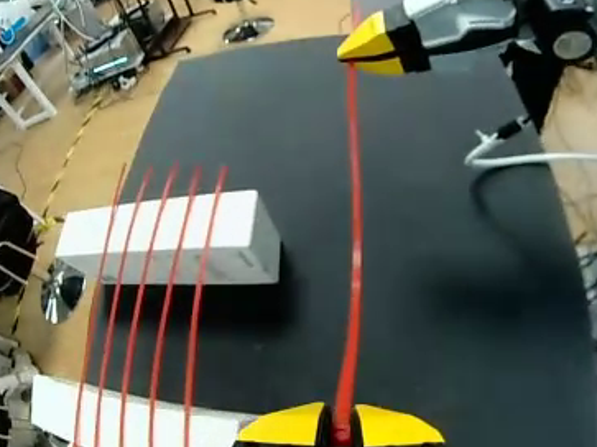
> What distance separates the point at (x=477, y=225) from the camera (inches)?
Maybe 15.8 inches.
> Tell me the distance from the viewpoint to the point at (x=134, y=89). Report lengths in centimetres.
Roughly 217.8 centimetres.
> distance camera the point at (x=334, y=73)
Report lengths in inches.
I'd say 23.3 inches.
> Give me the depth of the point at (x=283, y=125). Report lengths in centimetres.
54.3 centimetres.
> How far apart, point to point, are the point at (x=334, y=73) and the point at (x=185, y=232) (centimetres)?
My estimate is 41.5 centimetres.
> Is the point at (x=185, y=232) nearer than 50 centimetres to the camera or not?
Yes
